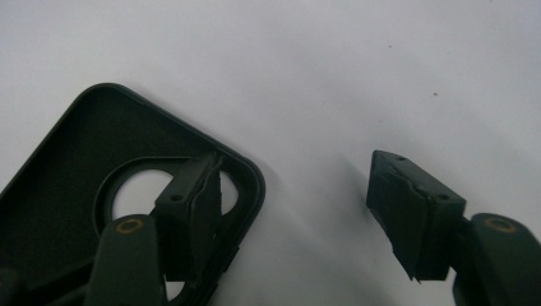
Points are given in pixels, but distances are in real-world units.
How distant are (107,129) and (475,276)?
12.7 centimetres

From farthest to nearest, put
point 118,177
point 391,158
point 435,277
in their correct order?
1. point 118,177
2. point 391,158
3. point 435,277

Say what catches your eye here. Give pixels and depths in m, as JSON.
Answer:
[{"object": "phone case", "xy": [56, 185], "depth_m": 0.108}]

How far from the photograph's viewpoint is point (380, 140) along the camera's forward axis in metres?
0.117

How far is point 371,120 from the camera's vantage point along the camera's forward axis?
0.119 meters

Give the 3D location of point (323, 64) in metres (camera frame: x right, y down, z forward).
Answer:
(0.024, -0.039, 0.123)

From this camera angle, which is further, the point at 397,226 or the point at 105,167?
the point at 105,167

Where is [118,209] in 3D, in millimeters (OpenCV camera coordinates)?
(-59, 22, 107)

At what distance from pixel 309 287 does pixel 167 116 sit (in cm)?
8.8

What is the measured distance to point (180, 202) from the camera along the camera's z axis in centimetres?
6.1

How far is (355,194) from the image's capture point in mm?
112

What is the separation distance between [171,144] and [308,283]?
0.076 metres

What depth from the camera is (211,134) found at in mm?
114

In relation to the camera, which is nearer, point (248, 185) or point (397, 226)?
point (397, 226)

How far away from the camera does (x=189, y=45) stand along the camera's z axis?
0.122 m

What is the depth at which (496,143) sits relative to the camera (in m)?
0.119

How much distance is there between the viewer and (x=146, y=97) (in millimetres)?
117
